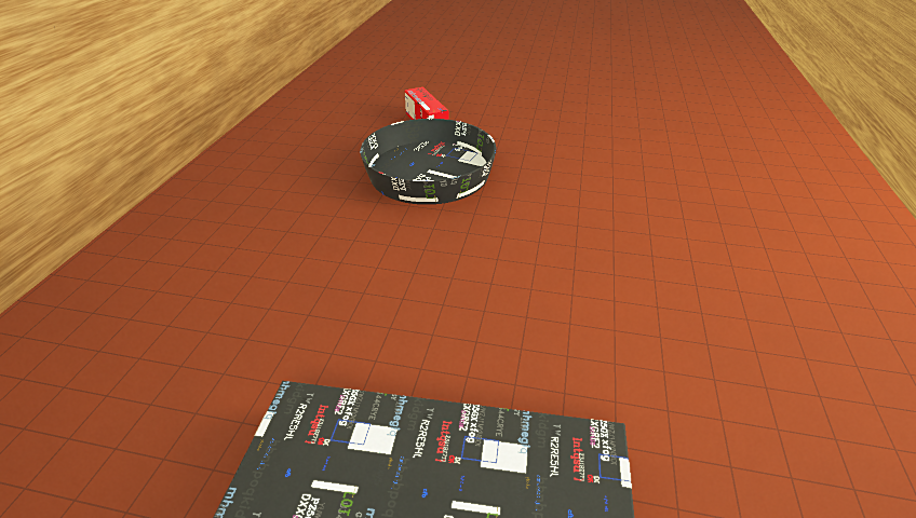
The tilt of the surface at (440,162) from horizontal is 0°.
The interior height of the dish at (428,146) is 0.7 inches.
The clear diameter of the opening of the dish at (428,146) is 3.9 inches.
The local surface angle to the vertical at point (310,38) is 0°.
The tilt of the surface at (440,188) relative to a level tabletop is 78°.
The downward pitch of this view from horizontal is 39°.
